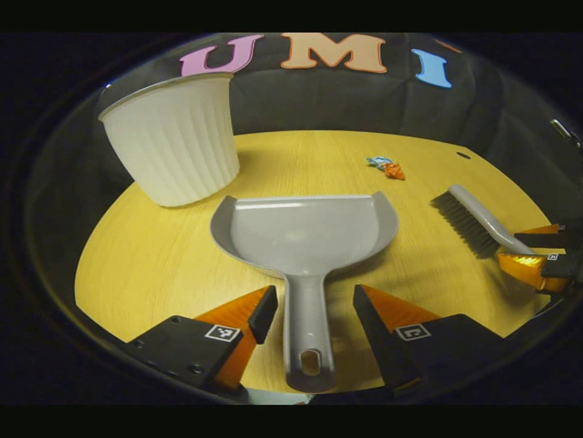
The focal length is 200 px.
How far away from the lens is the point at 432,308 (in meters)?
0.134

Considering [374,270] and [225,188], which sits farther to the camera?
[225,188]

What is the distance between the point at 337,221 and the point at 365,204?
0.171ft

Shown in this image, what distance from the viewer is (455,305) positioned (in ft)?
0.422

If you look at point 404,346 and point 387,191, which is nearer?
point 404,346

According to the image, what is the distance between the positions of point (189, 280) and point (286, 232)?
139 mm

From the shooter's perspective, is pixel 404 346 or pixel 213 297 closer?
pixel 404 346

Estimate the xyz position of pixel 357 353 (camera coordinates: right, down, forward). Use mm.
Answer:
(53, 133, 120)

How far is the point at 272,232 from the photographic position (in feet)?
0.779

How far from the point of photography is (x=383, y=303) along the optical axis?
0.101m

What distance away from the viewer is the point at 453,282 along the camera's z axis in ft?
0.488

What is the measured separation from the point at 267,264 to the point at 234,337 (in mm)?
133

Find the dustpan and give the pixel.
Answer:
[304, 235]

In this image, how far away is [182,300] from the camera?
176 millimetres

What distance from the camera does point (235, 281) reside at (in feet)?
0.636

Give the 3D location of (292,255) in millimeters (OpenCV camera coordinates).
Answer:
(0, 46, 211)

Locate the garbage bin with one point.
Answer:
(172,143)

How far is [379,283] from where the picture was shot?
172mm

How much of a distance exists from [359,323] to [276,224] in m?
0.164
